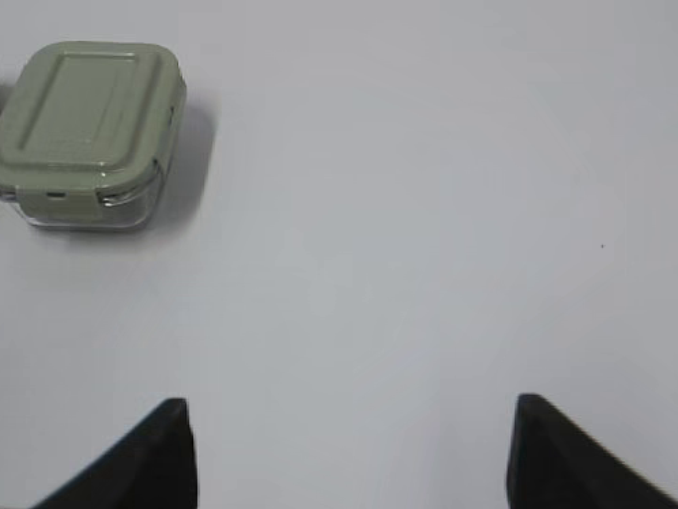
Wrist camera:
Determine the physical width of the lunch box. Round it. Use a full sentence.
In reality, the lunch box is 4 inches wide.
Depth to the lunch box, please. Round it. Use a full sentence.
The lunch box appears at a camera distance of 16 inches.
